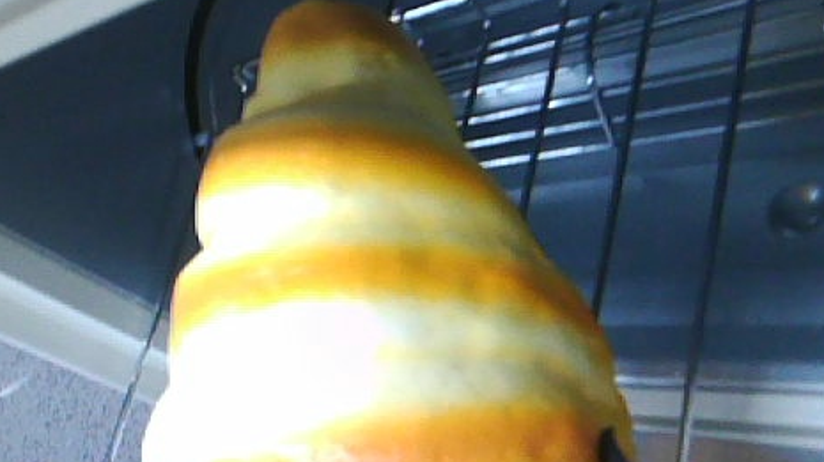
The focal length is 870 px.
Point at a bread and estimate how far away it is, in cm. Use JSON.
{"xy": [394, 392], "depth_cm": 9.8}
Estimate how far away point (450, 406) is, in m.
0.10
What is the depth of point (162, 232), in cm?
28.7
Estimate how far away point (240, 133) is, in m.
0.12
